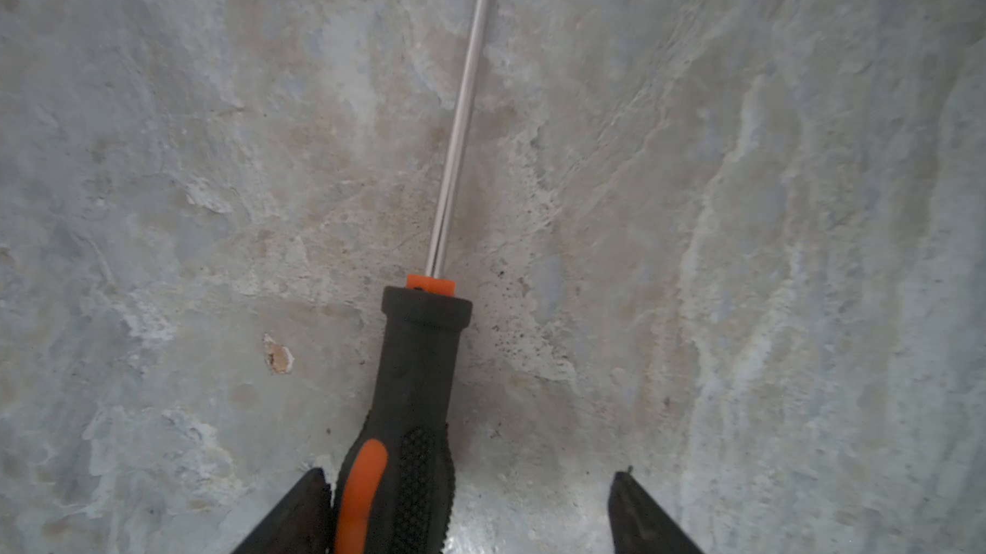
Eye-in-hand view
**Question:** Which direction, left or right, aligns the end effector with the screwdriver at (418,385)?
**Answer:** left

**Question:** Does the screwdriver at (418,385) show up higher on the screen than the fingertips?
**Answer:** yes

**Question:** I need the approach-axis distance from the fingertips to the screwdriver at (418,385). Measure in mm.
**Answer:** approx. 9 mm

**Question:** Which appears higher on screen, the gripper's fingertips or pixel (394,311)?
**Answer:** pixel (394,311)

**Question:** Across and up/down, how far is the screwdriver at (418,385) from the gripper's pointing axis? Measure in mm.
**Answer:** left: 21 mm, then up: 21 mm

